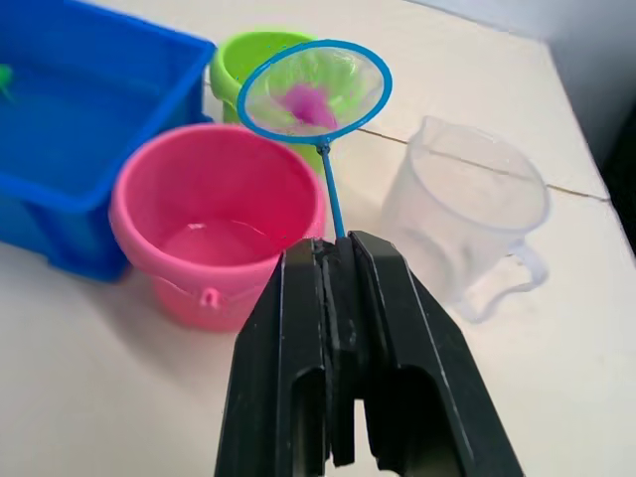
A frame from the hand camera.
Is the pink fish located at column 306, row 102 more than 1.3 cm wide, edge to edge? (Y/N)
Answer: Y.
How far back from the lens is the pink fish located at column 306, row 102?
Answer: The depth is 20 cm.
